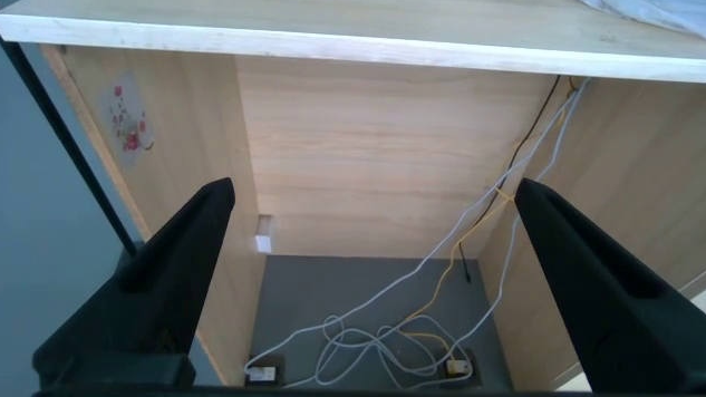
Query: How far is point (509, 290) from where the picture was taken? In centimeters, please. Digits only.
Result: 97.1
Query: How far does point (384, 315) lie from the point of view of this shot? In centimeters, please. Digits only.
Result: 102.0
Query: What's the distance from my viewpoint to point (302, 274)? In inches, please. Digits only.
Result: 42.2
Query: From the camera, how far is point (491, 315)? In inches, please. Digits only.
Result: 41.4
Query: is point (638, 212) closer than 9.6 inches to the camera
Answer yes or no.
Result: no
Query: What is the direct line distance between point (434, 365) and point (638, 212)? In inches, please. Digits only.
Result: 24.0
